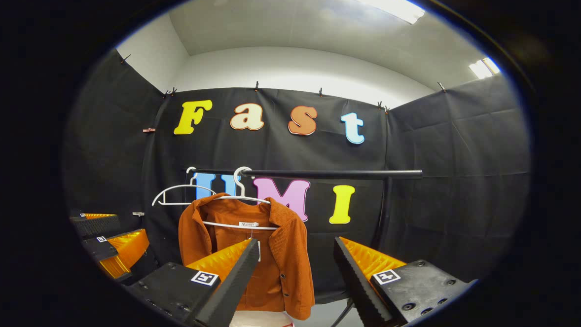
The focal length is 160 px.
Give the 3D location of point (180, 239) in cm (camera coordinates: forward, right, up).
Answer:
(33.0, -32.8, -24.9)

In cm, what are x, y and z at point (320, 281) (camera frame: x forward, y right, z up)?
(93.4, 23.6, -110.2)

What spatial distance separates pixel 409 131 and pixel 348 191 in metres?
0.773

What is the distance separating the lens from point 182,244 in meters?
0.320

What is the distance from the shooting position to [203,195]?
94.4cm

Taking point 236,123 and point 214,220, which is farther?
point 236,123

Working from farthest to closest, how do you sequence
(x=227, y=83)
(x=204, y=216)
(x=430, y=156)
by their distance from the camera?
(x=227, y=83)
(x=430, y=156)
(x=204, y=216)

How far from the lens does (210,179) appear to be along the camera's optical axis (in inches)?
37.34

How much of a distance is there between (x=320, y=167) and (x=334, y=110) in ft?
1.832

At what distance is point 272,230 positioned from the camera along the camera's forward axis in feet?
1.390

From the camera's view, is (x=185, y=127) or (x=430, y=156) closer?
(x=430, y=156)

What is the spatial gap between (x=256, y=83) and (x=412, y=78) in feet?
9.316

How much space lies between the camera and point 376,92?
4.849 ft

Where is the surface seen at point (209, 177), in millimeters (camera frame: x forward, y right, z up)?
(949, -536, -104)

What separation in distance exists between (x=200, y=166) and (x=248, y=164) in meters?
0.336

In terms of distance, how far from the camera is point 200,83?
1146 millimetres

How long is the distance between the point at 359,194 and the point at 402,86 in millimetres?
2179

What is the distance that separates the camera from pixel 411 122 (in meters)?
0.999

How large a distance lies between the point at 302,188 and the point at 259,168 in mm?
312

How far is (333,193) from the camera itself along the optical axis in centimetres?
103.5

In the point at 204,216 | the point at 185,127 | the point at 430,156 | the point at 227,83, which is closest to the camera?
the point at 204,216

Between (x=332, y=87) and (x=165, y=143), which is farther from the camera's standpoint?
(x=332, y=87)

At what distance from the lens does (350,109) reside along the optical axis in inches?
47.55
